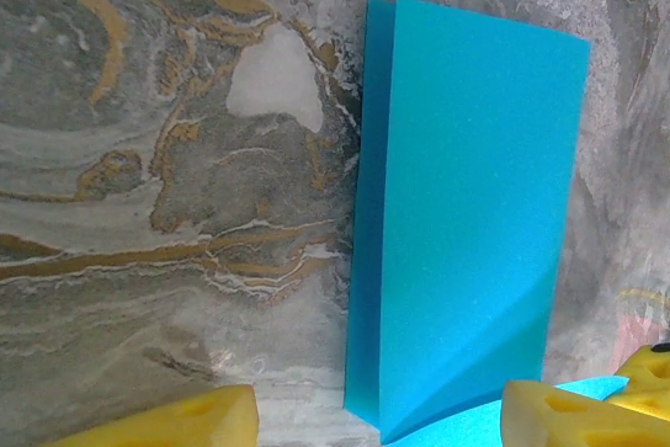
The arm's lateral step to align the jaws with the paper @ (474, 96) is 24 millimeters to the right.
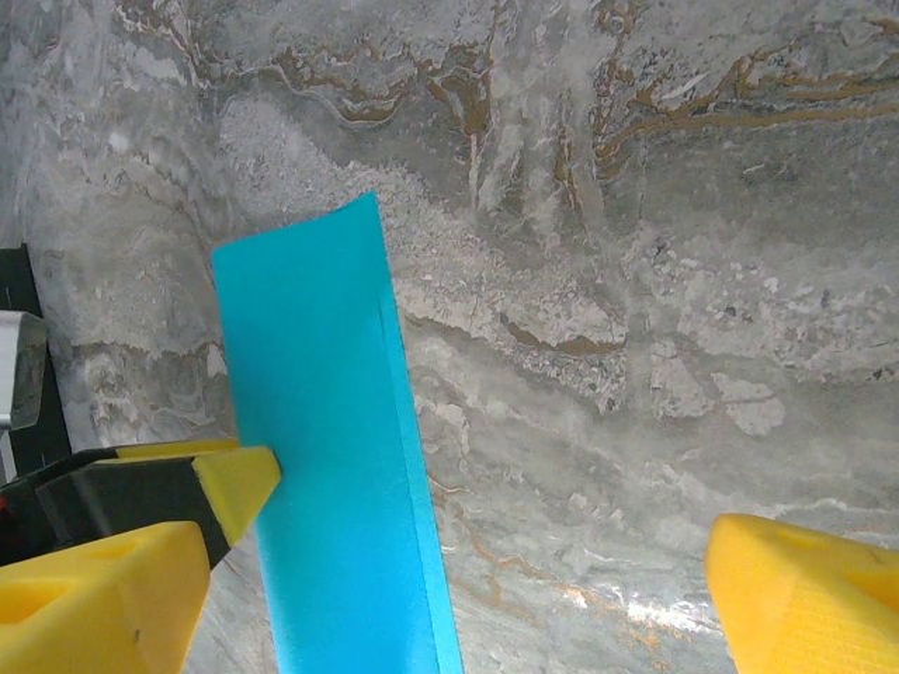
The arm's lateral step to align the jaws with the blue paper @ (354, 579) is 40 millimeters to the left.
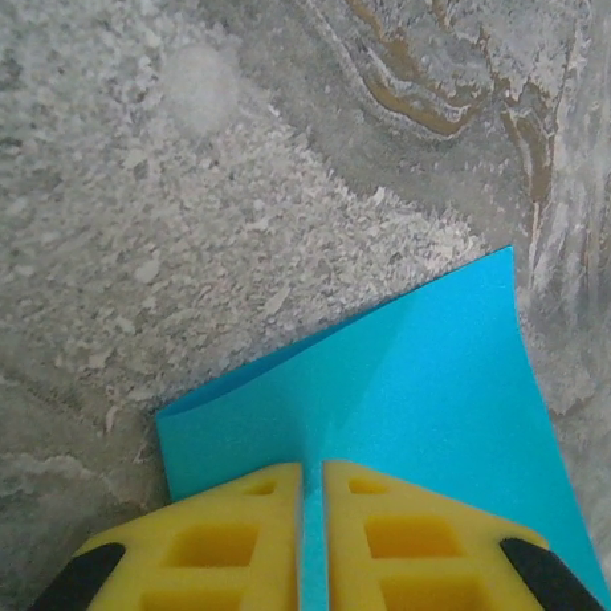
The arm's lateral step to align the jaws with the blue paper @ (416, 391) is 23 millimeters to the right.
